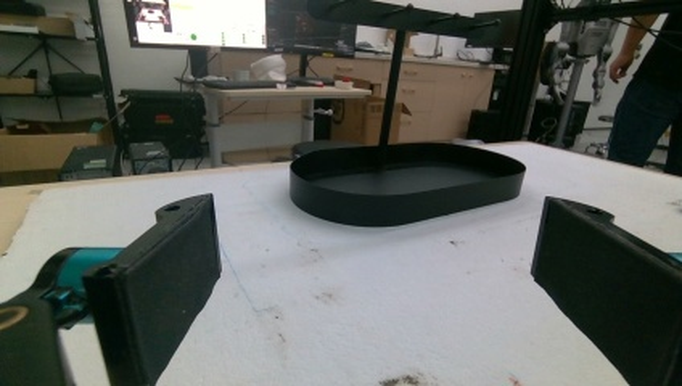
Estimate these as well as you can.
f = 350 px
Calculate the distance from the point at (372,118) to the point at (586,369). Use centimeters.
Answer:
approx. 223 centimeters
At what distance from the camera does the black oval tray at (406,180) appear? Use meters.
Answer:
approx. 0.43 meters
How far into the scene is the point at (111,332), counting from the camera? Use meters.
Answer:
approx. 0.06 meters
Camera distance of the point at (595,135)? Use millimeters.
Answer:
approx. 3516 millimeters
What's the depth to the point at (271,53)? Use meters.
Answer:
approx. 1.83 meters
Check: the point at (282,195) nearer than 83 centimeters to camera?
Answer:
yes
